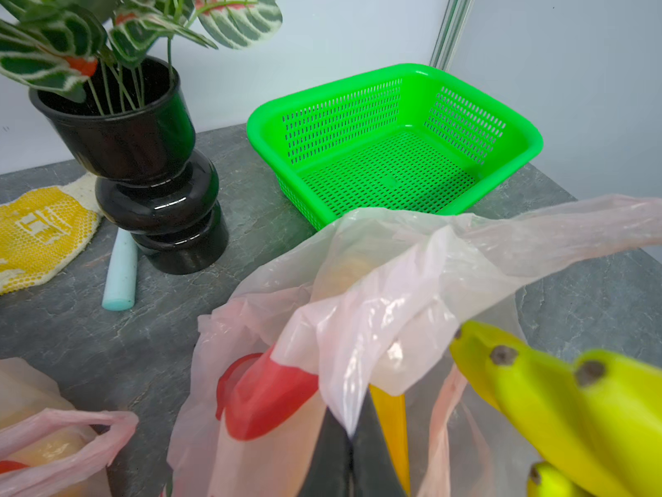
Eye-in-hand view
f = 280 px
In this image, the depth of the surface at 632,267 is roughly 39.7 centimetres.
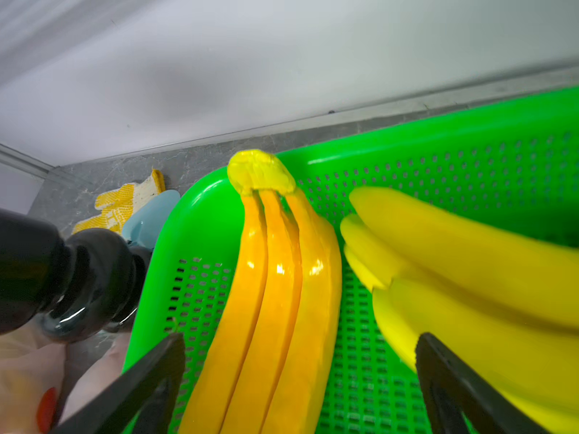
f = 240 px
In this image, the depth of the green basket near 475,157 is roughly 14.6 centimetres.
